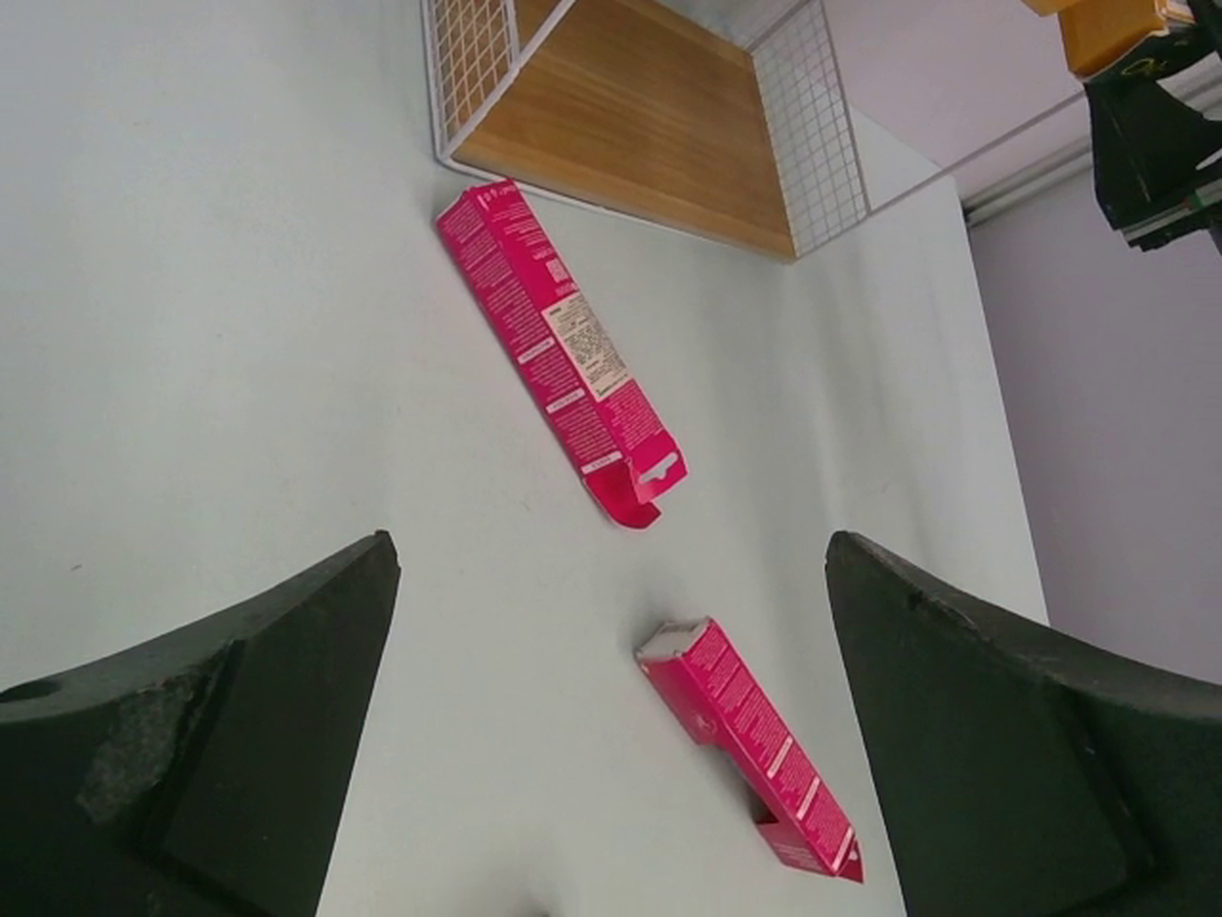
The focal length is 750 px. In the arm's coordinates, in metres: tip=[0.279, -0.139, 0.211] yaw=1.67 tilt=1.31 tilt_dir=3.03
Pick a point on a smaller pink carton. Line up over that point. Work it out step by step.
Smaller pink carton: at (694, 667)
Going straight down, the gripper lands at: (306, 649)
Gap right in the picture ≈ 0.182 m
Gap up in the picture ≈ 0.000 m
Picture right, in the arm's axes = (cos(yaw), sin(yaw)) = (cos(1.67), sin(1.67)) = (-0.099, 0.995)
Picture up, in the arm's axes = (-sin(yaw), cos(yaw)) = (-0.995, -0.099)
Move = gap right · picture right + gap up · picture up = 0.182 · (-0.099, 0.995) + 0.000 · (-0.995, -0.099) = (-0.018, 0.181) m
Goal = tip + move = (0.279, -0.139) + (-0.018, 0.181) = (0.261, 0.042) m
Length of the move = √((-0.018)² + 0.181²) = 0.182 m
Already lined up (within 0.02 m)? 0.182 ≥ 0.02, so no
